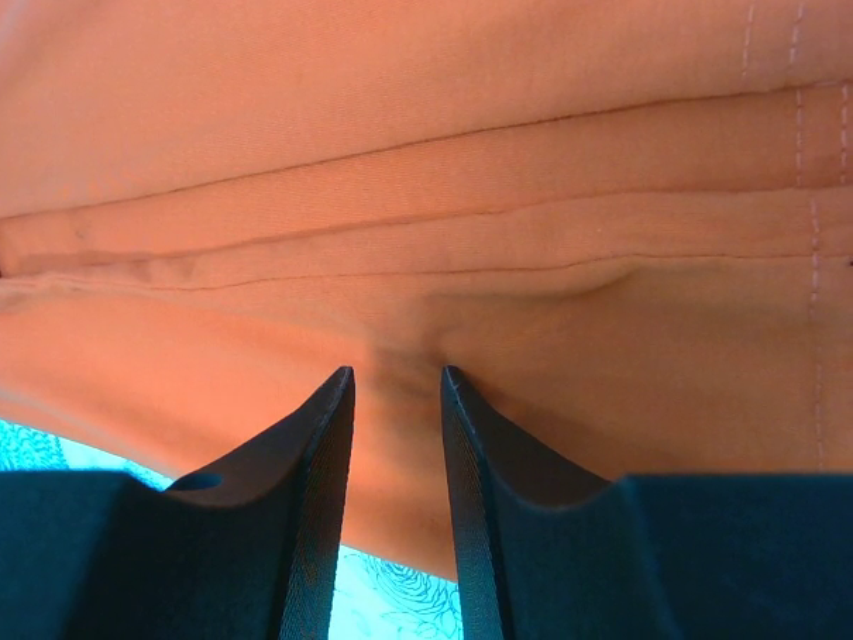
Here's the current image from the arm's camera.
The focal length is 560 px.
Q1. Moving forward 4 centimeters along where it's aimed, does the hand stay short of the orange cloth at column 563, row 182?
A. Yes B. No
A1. B

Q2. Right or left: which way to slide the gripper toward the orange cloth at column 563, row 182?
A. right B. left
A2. A

